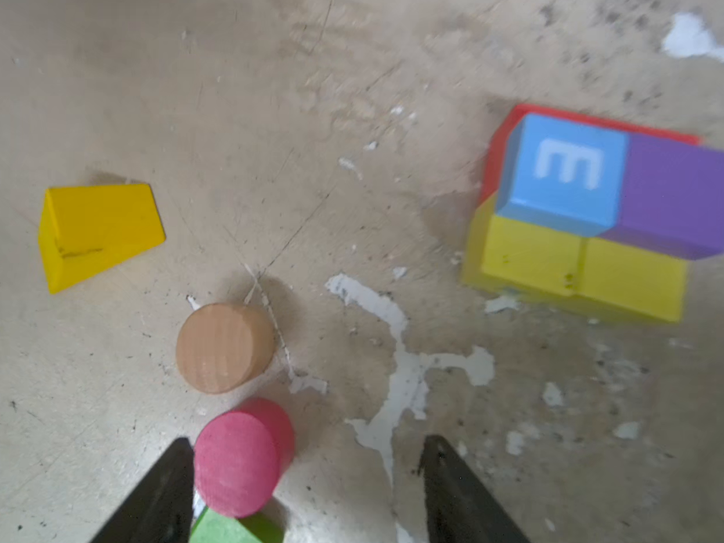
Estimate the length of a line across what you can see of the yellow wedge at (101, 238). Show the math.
Actual size ≈ 3.4 cm
Endpoints: (89, 186), (108, 268)
Apparent size = √((108 - 89)² + (268 - 186)²) = 84 px
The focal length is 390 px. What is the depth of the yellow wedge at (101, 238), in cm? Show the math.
Depth = focal length · actual size / apparent size = 390 · 3.4 / 84 = 15.8 cm
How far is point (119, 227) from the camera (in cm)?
16.7
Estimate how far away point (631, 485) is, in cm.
13.9
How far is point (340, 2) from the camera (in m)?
0.194
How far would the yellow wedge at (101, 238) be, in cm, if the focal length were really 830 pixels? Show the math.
Depth = focal length · actual size / apparent size = 830 · 3.4 / 84 = 33.6 cm
